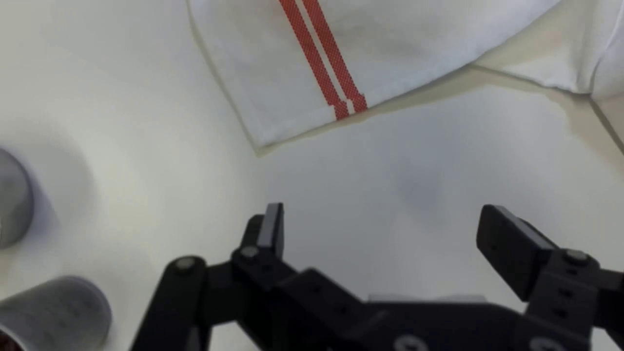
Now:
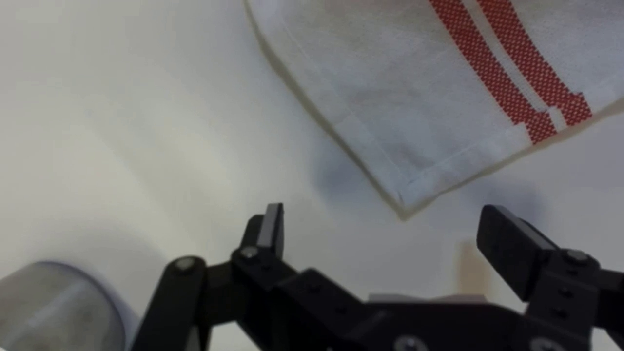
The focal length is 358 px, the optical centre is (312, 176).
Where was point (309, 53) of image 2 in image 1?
[217, 35]
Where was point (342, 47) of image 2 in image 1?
[238, 36]
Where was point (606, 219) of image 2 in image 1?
[372, 175]
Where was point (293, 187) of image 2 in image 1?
[189, 118]
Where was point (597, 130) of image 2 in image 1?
[372, 119]
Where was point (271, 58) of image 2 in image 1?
[194, 31]
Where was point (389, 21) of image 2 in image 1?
[268, 28]
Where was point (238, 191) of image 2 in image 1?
[150, 114]
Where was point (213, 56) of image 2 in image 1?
[156, 21]
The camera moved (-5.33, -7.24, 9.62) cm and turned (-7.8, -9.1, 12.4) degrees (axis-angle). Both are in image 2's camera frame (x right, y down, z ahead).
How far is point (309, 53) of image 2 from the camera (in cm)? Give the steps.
Same point in image 1: (217, 35)
Lens distortion: small
Corrected for the turn = (217, 35) rotated by (7.8, 9.1, -12.4) degrees = (238, 1)
Shift in x = 238 − 309 = -71 px
Pixels from centre = 238 − 312 = -74 px
Depth = (focal length × move right − pixels from centre × move ahead) / shift = (358 × (-5.33) − (-74) × 9.62) / (-71) = (-1908.14 − (-711.88)) / (-71) = -1196.26 / (-71) = 16.8 cm
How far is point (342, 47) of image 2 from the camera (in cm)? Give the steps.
Same point in image 1: (238, 36)
Lens distortion: small
Corrected for the turn = (238, 36) rotated by (7.8, 9.1, -12.4) degrees = (258, -4)
Shift in x = 258 − 342 = -84 px
Pixels from centre = 258 − 312 = -54 px
Depth = (focal length × move right − pixels from centre × move ahead) / shift = (358 × (-5.33) − (-54) × 9.62) / (-84) = (-1908.14 − (-519.48)) / (-84) = -1388.66 / (-84) = 16.5 cm
